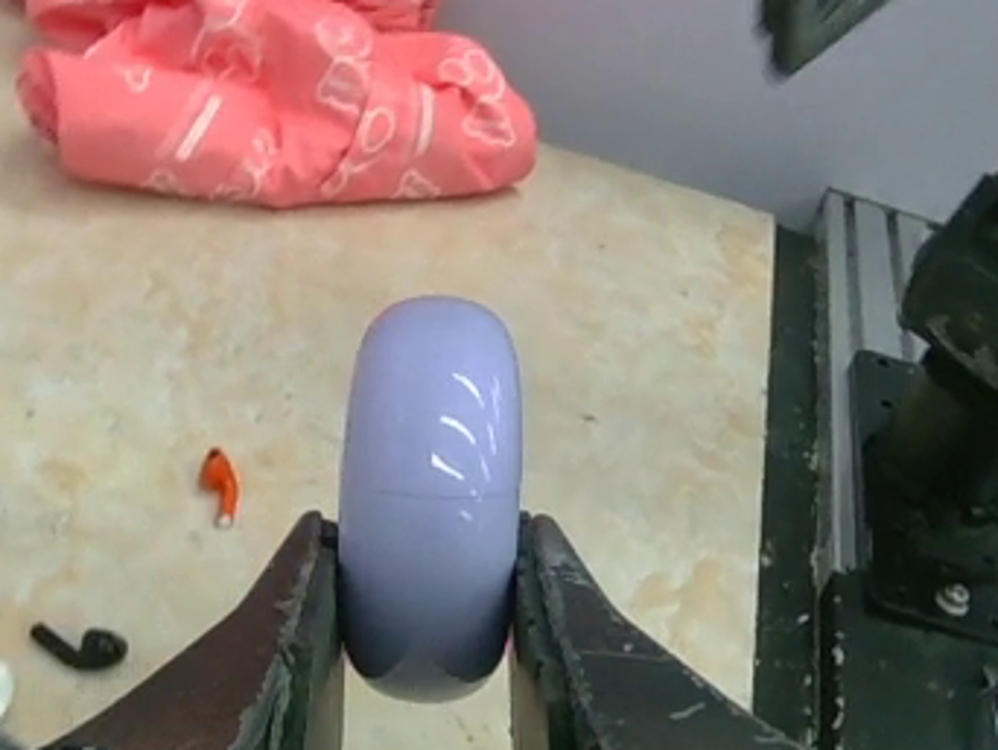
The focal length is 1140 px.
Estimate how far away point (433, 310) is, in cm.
13.2
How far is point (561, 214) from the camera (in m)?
0.693
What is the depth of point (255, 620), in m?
0.106
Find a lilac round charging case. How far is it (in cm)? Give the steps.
Position in the image: (433, 404)
Edge pixels: (420, 699), (438, 300)
Apparent size = sqrt((438 - 420)^2 + (699 - 300)^2) = 399 px
Physical size: about 4.5 cm
Distance = focal length * physical size / apparent size = 1140 * 4.5 / 399 = 12.9 cm
